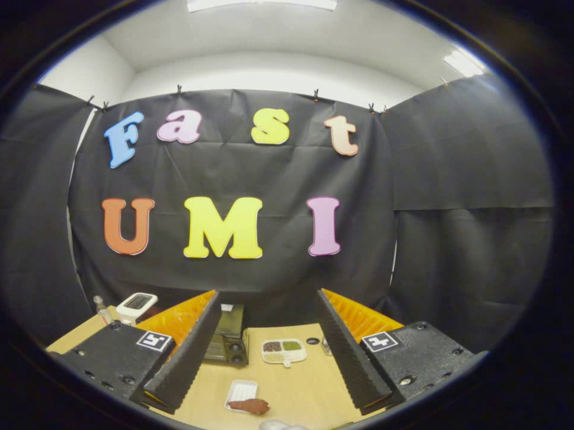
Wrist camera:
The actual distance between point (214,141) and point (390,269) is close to 1.166 m.
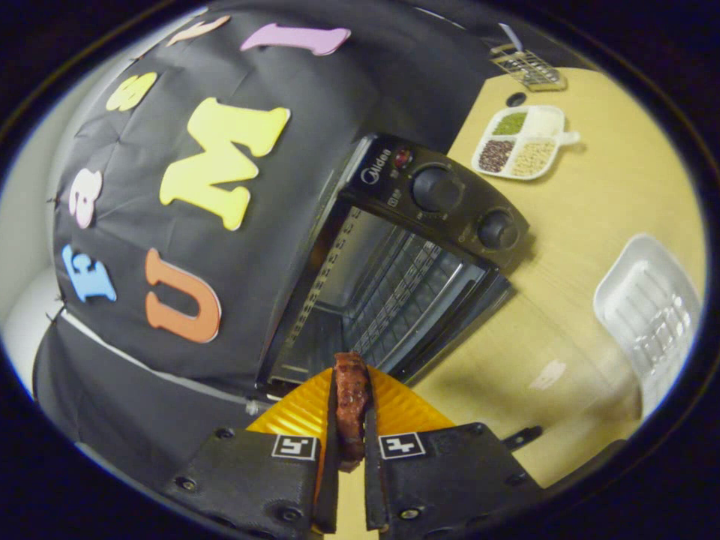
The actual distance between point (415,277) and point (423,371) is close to 0.143 m.
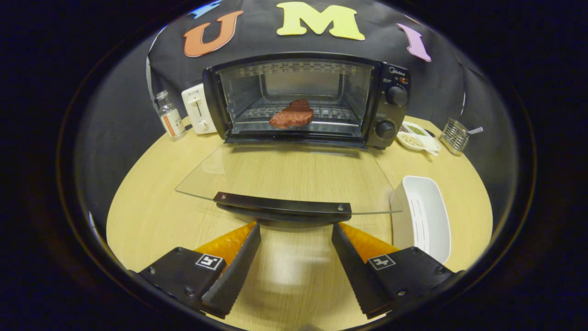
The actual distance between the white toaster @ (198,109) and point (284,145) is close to 0.245 m.
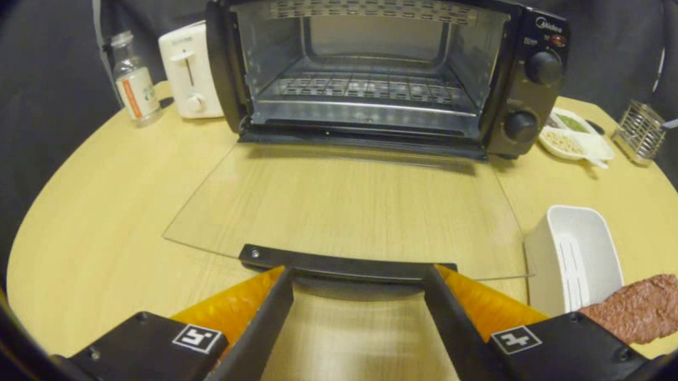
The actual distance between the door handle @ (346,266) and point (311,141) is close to 0.169 m.
